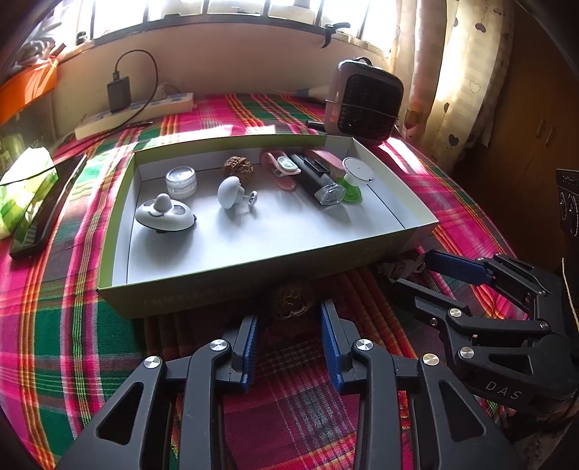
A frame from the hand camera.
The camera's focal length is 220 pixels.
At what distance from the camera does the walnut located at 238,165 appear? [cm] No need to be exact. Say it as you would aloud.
eighteen centimetres
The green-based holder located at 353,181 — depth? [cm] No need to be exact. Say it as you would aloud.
nineteen centimetres
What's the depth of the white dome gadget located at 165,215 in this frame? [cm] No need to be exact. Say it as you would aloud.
thirteen centimetres
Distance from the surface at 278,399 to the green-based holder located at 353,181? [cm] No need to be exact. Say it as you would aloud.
eighteen centimetres
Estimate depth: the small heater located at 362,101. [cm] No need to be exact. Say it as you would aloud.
twenty-six centimetres
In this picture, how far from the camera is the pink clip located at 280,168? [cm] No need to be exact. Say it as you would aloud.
nineteen centimetres
